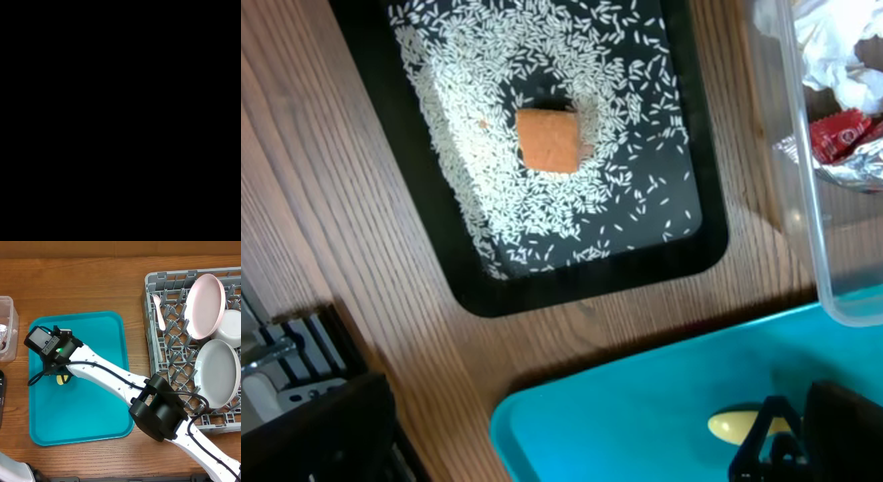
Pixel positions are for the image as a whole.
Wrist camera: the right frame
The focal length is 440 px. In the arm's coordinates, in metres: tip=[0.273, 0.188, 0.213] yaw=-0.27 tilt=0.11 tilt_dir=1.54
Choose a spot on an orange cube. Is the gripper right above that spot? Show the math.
Orange cube: pixel (548, 139)
Spot straight below the gripper: (607, 184)
Gap right in the picture ~ -0.036 m
Gap up in the picture ~ 0.033 m
Picture right, in the arm's axes = (cos(yaw), sin(yaw)) = (cos(-0.27), sin(-0.27)) = (0.964, -0.267)
Picture up, in the arm's axes = (-sin(yaw), cos(yaw)) = (0.267, 0.964)
Move = gap right * picture right + gap up * picture up = -0.036 * (0.964, -0.267) + 0.033 * (0.267, 0.964) = (-0.026, 0.041) m
Goal = tip + move = (0.273, 0.188) + (-0.026, 0.041) = (0.247, 0.229) m
Distance to move = sqrt((-0.026)**2 + 0.041**2) = 0.049 m
Lined up (within 0.02 m)? 0.049 >= 0.02, so no
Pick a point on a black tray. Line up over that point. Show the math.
Black tray: pixel (692, 254)
Spot straight below the gripper: (607, 184)
Gap right in the picture ~ 0.060 m
Gap up in the picture ~ -0.045 m
Picture right, in the arm's axes = (cos(yaw), sin(yaw)) = (cos(-0.27), sin(-0.27)) = (0.964, -0.267)
Picture up, in the arm's axes = (-sin(yaw), cos(yaw)) = (0.267, 0.964)
Move = gap right * picture right + gap up * picture up = 0.060 * (0.964, -0.267) + (-0.045) * (0.267, 0.964) = (0.046, -0.059) m
Goal = tip + move = (0.273, 0.188) + (0.046, -0.059) = (0.319, 0.129) m
Distance to move = sqrt(0.046**2 + (-0.059)**2) = 0.075 m
Lined up before the move (within 0.02 m)? 0.075 >= 0.02, so no
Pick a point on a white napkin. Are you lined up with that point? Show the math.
White napkin: pixel (849, 44)
Spot straight below the gripper: (607, 184)
Gap right in the picture ~ 0.125 m
Gap up in the picture ~ 0.087 m
Picture right, in the arm's axes = (cos(yaw), sin(yaw)) = (cos(-0.27), sin(-0.27)) = (0.964, -0.267)
Picture up, in the arm's axes = (-sin(yaw), cos(yaw)) = (0.267, 0.964)
Move = gap right * picture right + gap up * picture up = 0.125 * (0.964, -0.267) + 0.087 * (0.267, 0.964) = (0.144, 0.050) m
Goal = tip + move = (0.273, 0.188) + (0.144, 0.050) = (0.417, 0.238) m
Distance to move = sqrt(0.144**2 + 0.050**2) = 0.152 m
Lined up (within 0.02 m)? 0.152 >= 0.02, so no
